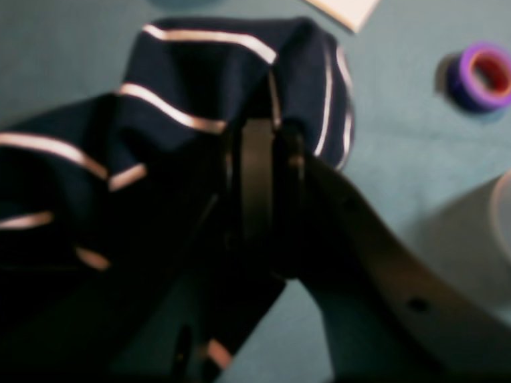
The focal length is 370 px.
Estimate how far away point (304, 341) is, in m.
0.193
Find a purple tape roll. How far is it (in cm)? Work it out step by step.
Pixel: (484, 75)
Edges: (462, 52), (506, 106)
Size in pixels = √((506 − 462)² + (106 − 52)²) = 70 px
True size ≈ 4.9 cm
Distance from the camera = focal length × true size / size in pixels = 370 × 4.9 / 70 = 25.9 cm
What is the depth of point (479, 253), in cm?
23.8
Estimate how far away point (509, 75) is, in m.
0.269
